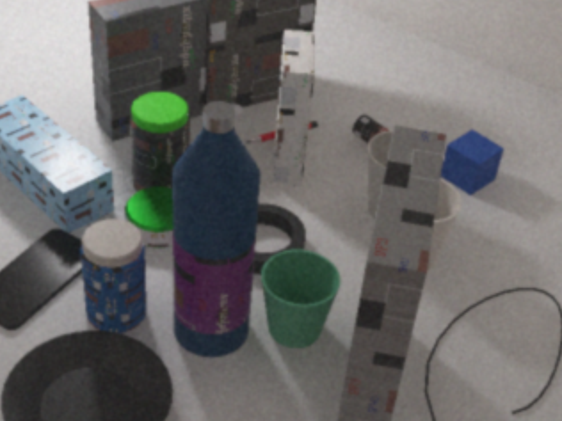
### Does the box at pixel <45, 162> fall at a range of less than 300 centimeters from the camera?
Yes.

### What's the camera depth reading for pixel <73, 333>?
Somewhere near 113 centimeters.

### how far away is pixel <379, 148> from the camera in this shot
That's 133 centimeters.

